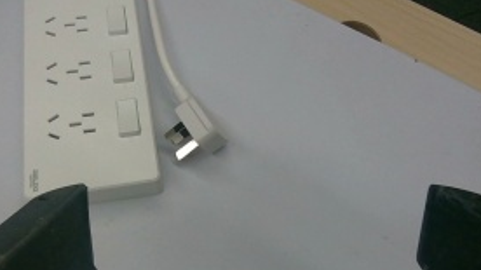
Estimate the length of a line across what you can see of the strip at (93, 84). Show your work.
Physical size: about 8.6 cm
Endpoints: (25, 84), (147, 84)
Apparent size = 147 - 25 = 122 px
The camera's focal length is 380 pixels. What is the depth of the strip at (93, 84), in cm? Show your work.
Distance from the camera = focal length * physical size / apparent size = 380 * 8.6 / 122 = 26.8 cm
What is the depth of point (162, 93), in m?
0.298
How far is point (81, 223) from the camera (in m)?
0.088
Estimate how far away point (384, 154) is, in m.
0.290
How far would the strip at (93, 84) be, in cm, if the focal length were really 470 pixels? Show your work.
Distance from the camera = focal length * physical size / apparent size = 470 * 8.6 / 122 = 33.1 cm
